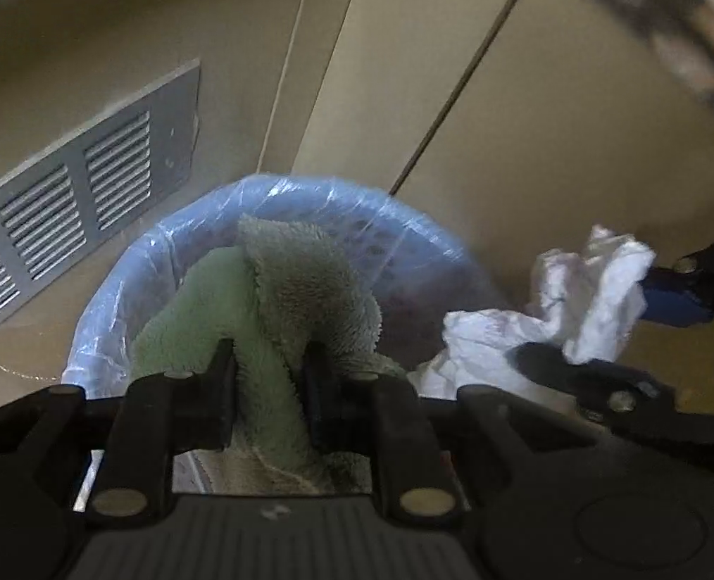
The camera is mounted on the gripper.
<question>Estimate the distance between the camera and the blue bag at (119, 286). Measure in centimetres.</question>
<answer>Around 23.3 cm.</answer>
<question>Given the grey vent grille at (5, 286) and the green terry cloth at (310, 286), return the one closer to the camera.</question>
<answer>Looks like the green terry cloth.</answer>
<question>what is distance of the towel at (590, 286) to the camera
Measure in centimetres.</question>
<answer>I'd say 15.7 cm.</answer>
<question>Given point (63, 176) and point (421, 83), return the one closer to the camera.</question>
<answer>Point (63, 176).</answer>
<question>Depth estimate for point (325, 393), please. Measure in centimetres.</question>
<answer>It's 10.4 cm away.</answer>
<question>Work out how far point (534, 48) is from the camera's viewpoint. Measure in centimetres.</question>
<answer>Roughly 20.1 cm.</answer>
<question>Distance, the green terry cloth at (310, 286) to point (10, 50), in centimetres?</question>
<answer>I'd say 10.4 cm.</answer>
